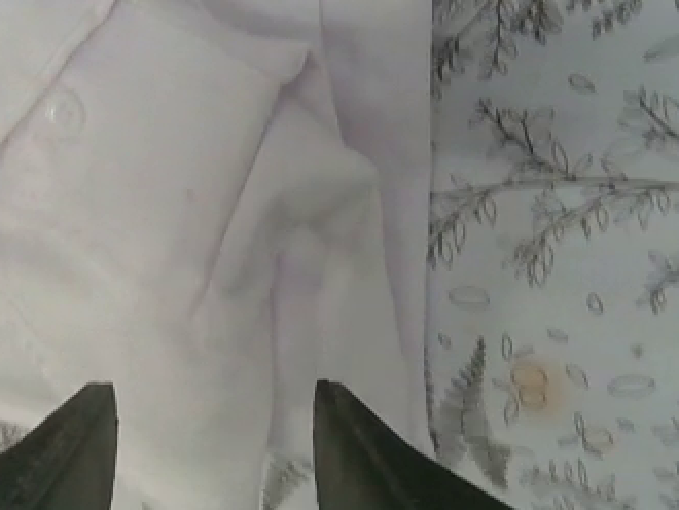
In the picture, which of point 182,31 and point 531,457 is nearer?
point 182,31

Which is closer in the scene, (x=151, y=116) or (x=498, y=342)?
(x=151, y=116)

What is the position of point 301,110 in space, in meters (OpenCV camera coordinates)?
(-0.009, -0.034, 0.192)

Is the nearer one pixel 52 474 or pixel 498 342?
pixel 52 474

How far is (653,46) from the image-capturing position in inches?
7.15

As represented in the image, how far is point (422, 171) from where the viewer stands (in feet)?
0.69

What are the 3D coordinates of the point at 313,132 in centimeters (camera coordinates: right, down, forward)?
(-0.6, -2.9, 19.2)

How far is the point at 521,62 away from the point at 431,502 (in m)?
0.13

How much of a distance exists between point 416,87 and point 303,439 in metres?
0.10

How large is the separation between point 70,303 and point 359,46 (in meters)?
0.10

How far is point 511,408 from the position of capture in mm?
228

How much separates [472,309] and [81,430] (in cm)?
13.1

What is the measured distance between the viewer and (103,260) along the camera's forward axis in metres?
0.19

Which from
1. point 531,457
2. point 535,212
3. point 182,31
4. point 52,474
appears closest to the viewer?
point 52,474

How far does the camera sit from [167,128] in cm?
18.5

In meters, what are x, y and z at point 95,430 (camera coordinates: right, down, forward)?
(-0.037, 0.027, 0.117)

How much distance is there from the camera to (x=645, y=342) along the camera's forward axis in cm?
20.8

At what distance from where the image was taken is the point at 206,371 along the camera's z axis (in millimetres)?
203

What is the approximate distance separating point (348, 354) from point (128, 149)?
0.263ft

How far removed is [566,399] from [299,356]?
71 mm

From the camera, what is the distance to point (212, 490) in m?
0.22

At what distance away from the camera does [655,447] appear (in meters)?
0.22

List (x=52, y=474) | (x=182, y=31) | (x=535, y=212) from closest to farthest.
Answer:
(x=52, y=474) → (x=182, y=31) → (x=535, y=212)
